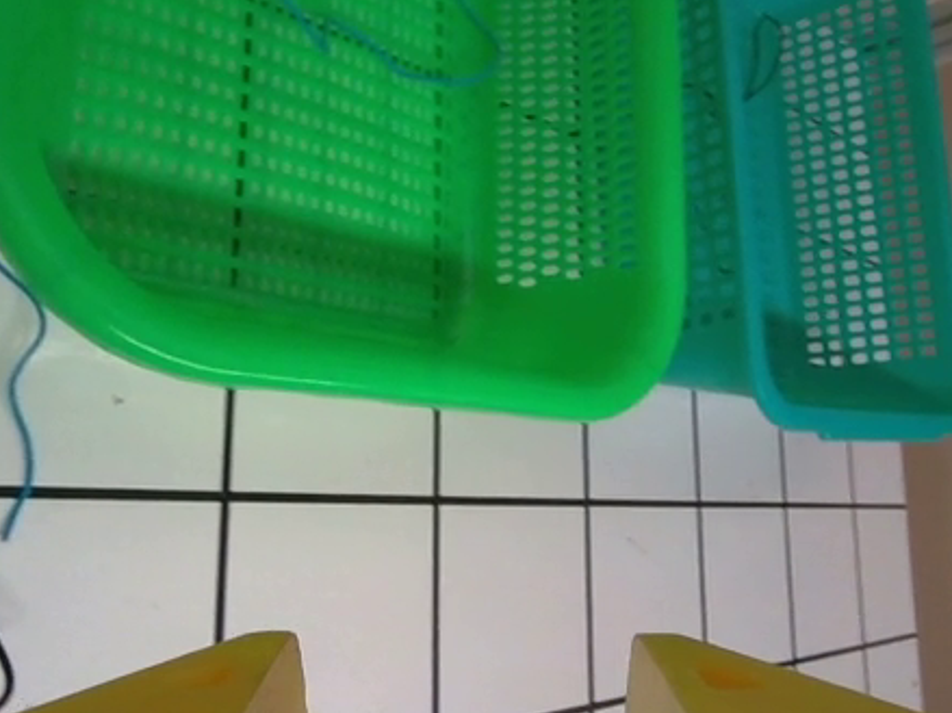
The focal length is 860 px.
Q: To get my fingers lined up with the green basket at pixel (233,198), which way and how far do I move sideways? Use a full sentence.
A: Taken left-right from the claw, the green basket at pixel (233,198) is located 8.7 cm left.
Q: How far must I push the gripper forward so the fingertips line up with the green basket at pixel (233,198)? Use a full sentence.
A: The approach depth from the fingertips to the green basket at pixel (233,198) is about 25.2 cm.
